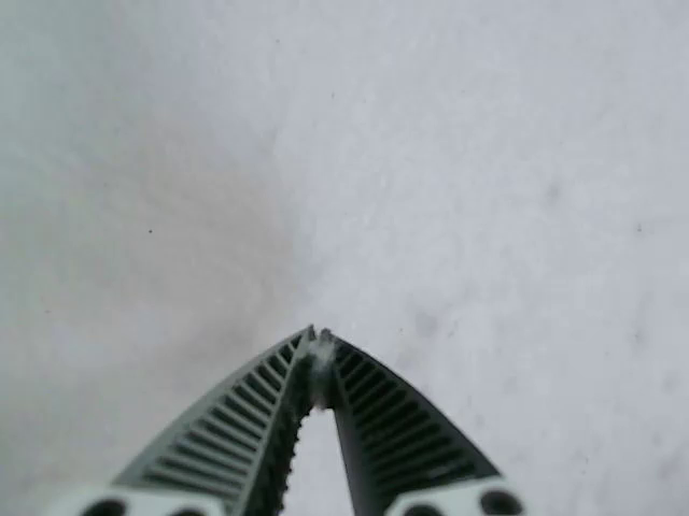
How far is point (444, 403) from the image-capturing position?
14.9cm

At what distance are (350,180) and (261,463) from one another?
0.295 ft

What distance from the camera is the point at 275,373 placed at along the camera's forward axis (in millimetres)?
104

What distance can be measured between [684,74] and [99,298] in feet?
0.63

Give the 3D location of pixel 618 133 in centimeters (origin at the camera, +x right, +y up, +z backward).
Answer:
(8.5, 3.9, -15.2)

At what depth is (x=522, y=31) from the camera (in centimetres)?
15.0

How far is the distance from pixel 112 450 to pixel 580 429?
0.14 meters

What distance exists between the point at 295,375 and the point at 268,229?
0.177 ft

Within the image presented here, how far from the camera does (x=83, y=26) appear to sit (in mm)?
143

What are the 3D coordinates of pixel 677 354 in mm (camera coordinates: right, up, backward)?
(104, -30, -152)

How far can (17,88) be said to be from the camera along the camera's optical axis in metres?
0.14

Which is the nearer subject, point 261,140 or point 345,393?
point 345,393

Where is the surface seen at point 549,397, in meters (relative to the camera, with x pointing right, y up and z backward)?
(0.063, -0.043, -0.150)

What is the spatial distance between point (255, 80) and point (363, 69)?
33mm

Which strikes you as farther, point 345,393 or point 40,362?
point 40,362

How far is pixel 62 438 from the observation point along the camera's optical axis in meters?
0.14

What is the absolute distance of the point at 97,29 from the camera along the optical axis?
0.471 ft

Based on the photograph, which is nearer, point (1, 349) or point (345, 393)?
point (345, 393)

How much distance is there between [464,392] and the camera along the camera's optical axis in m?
0.15

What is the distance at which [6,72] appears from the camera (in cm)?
14.2

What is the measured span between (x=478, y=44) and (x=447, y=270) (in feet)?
0.23
